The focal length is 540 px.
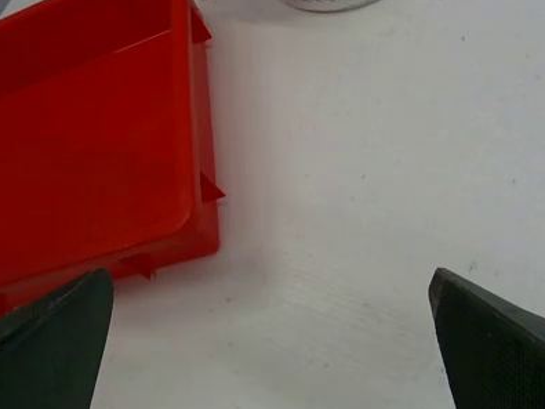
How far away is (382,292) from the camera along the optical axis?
361 mm

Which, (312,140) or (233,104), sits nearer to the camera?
(312,140)

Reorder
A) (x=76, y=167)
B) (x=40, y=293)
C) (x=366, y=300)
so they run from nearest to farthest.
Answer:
1. (x=366, y=300)
2. (x=40, y=293)
3. (x=76, y=167)

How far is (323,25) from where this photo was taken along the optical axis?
1.577 ft

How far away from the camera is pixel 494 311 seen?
108 millimetres

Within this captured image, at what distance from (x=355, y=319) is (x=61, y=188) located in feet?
1.009

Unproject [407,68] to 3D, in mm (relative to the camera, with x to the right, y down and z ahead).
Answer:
(107, -108, 429)

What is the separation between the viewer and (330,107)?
0.441 m

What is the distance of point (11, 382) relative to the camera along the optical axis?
0.092 metres

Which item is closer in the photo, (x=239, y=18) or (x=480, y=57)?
(x=480, y=57)

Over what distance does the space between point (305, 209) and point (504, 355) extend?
1.017 ft

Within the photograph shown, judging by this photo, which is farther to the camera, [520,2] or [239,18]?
[239,18]

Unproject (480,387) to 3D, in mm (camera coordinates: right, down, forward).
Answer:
(43, 38, 112)

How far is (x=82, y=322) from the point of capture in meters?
0.125

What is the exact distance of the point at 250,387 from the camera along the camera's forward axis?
0.366 metres

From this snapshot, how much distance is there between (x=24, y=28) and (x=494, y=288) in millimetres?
484

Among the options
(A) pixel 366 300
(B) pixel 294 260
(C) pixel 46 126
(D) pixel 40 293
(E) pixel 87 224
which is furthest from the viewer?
(C) pixel 46 126

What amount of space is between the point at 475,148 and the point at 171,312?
0.828ft

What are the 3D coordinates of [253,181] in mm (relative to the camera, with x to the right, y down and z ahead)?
(-16, -18, 437)

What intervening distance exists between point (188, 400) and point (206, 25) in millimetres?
324

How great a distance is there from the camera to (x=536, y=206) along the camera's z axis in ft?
1.143

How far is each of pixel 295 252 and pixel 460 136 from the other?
145mm

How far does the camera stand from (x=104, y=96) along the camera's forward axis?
1.781ft
